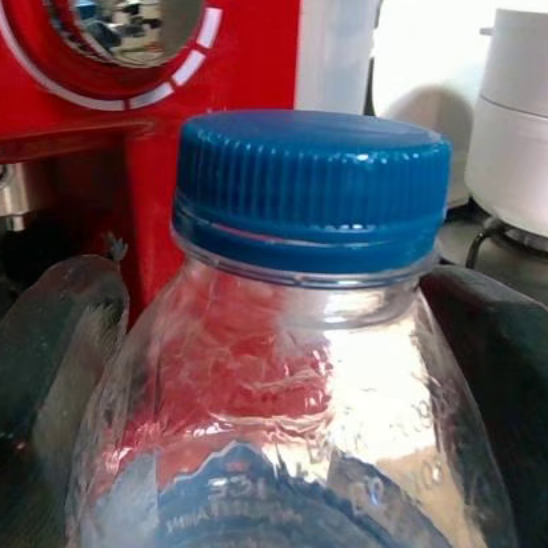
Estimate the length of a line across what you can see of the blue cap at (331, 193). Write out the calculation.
Real size ≈ 3.4 cm
Endpoints: (177, 180), (444, 204)
Apparent size = √((444 - 177)² + (204 - 180)²) = 268 px
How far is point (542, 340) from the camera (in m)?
0.070
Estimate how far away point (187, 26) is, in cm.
16.0
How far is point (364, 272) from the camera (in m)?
0.064
